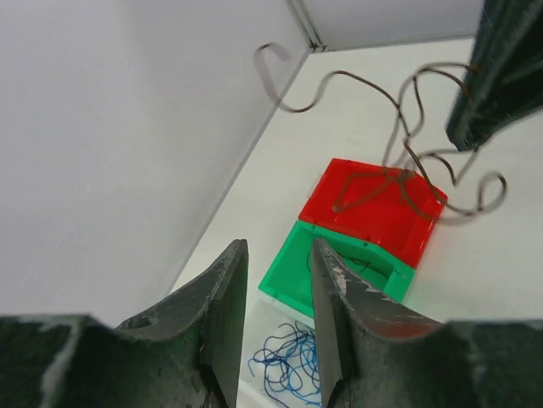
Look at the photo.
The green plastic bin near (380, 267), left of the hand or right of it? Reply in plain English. It's right for the green plastic bin.
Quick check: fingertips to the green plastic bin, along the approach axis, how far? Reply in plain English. 0.182 m more.
